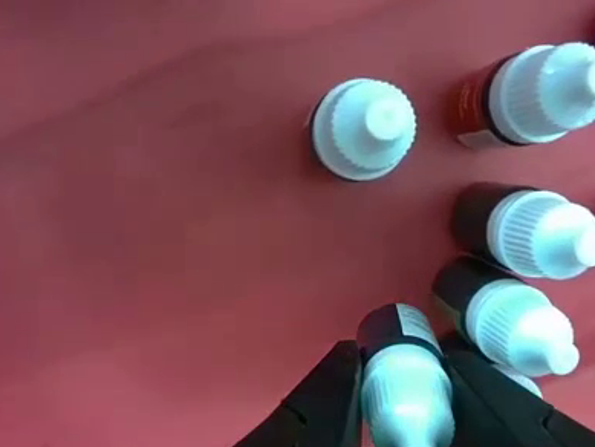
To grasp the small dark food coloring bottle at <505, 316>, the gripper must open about seventeen millimetres.
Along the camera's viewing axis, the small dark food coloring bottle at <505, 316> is ninety-seven millimetres out.
